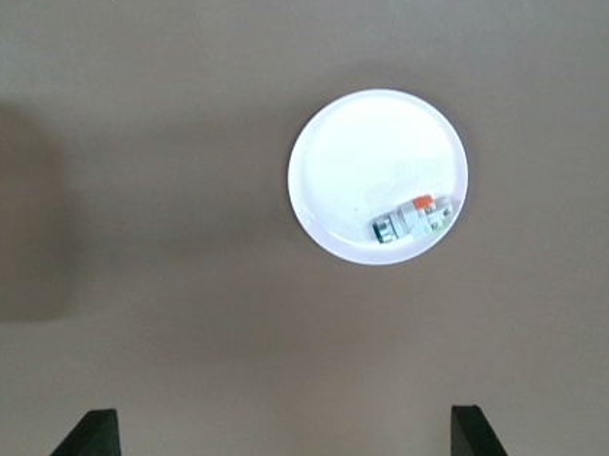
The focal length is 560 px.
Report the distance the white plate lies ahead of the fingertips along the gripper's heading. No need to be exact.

17 inches along the approach axis.

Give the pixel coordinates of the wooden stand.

I don't see a wooden stand.

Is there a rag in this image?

no

